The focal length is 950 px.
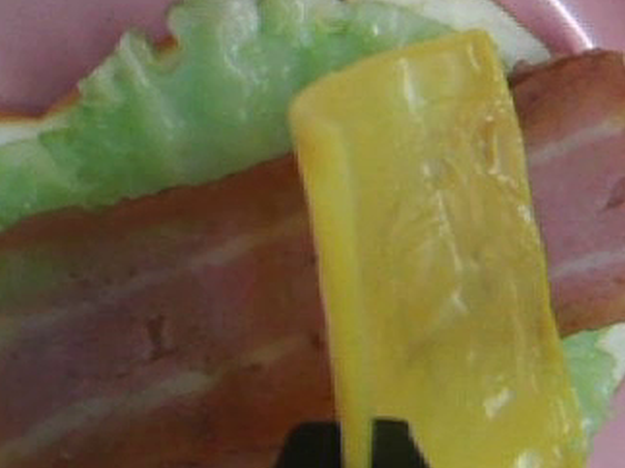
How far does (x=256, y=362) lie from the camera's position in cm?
15.2

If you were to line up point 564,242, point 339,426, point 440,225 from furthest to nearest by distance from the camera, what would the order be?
point 564,242
point 440,225
point 339,426

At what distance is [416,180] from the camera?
14.1 centimetres

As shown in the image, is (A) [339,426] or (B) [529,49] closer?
(A) [339,426]

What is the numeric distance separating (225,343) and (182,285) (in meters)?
0.011

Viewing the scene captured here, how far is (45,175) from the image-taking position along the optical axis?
0.503 ft

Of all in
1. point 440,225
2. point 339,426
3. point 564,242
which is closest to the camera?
point 339,426

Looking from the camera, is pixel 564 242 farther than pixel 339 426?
Yes

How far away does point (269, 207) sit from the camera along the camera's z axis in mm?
154

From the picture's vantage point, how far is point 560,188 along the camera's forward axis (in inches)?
6.49

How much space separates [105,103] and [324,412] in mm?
61

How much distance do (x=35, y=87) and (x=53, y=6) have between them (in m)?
0.015

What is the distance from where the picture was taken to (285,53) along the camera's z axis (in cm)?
16.2

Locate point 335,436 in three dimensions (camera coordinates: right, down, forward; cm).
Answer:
(0.3, 2.4, 11.2)

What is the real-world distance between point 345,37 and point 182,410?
0.224 ft

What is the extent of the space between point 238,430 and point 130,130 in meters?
0.051

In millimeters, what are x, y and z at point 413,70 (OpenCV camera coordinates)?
(15, -25, 143)

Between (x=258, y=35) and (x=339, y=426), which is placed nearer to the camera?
(x=339, y=426)

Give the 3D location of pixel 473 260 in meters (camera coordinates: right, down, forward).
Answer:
(0.025, 0.004, 0.146)

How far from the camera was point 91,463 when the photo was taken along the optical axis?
147mm

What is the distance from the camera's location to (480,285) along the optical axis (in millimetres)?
147

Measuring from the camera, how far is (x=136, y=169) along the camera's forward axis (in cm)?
15.6
